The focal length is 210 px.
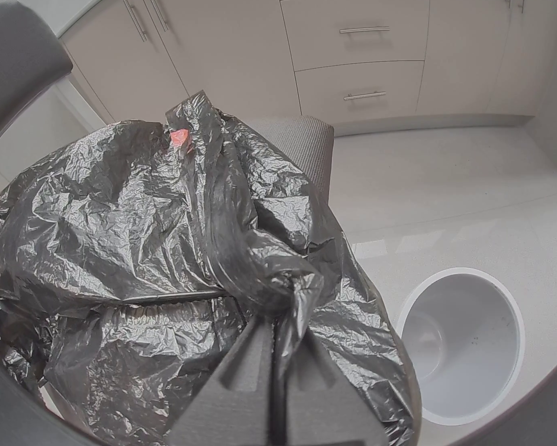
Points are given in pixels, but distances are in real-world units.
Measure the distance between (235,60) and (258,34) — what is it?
108 mm

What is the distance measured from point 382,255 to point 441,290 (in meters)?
0.243

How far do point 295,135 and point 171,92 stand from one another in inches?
26.79

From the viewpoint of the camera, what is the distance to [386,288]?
50.2cm

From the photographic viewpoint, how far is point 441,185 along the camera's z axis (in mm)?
611

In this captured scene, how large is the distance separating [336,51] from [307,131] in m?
0.549

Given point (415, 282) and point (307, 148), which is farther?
point (415, 282)

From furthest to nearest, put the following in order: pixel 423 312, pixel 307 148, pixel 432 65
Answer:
pixel 432 65 → pixel 423 312 → pixel 307 148

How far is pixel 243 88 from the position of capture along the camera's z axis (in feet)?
1.982

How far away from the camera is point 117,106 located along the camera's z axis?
23.83 inches

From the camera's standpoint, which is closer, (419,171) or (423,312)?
(423,312)

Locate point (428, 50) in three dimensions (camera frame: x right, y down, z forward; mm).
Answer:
(493, -541, 444)

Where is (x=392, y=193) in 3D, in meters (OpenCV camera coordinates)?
(0.383, -0.093, 0.643)

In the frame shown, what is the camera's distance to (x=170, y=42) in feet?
1.476

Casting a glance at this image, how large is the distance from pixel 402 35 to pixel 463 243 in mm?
654

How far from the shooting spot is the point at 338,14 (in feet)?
1.304

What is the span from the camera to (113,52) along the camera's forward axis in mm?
432

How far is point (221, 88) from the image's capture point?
601 millimetres

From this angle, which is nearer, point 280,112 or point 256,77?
point 256,77

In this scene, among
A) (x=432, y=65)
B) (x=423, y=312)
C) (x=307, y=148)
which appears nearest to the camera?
(x=307, y=148)

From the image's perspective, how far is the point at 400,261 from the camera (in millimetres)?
527

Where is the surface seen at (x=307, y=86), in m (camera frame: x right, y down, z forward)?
(0.099, -0.450, 0.602)

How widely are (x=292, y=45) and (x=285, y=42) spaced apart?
0.072 feet
